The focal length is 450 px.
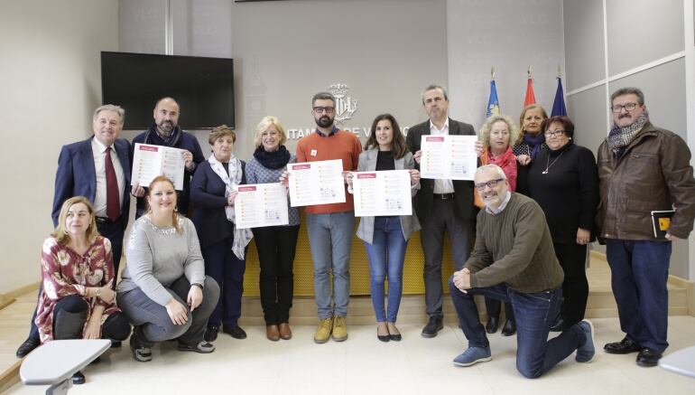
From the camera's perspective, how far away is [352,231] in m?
3.36

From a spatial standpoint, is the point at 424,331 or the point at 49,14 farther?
the point at 49,14

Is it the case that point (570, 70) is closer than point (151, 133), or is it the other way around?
point (151, 133)

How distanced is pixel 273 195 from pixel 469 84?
4087 mm

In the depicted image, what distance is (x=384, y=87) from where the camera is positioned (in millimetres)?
6258

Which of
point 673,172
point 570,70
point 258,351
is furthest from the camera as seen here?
point 570,70

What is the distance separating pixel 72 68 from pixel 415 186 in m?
4.59

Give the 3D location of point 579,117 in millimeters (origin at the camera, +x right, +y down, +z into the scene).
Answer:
(3074, -1055, 5938)

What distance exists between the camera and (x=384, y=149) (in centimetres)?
327

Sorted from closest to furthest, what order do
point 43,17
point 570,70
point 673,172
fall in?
point 673,172 → point 43,17 → point 570,70

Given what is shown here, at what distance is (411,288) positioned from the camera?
3721 mm

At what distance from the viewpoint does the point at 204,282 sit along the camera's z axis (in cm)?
308

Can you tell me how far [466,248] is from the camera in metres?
3.30

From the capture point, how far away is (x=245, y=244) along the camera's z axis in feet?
10.8

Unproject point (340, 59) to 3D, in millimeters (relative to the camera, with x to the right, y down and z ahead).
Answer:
(-95, -1939, 6277)

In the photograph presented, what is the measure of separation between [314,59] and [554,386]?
5080 mm

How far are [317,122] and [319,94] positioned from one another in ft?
0.66

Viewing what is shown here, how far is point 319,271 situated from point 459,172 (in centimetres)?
124

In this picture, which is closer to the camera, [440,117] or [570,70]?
[440,117]

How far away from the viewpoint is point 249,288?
3.74 m

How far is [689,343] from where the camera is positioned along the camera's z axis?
3.14 meters

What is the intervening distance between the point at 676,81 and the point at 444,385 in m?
3.51

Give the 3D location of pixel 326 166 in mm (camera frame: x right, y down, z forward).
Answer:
(-150, -218, 3172)
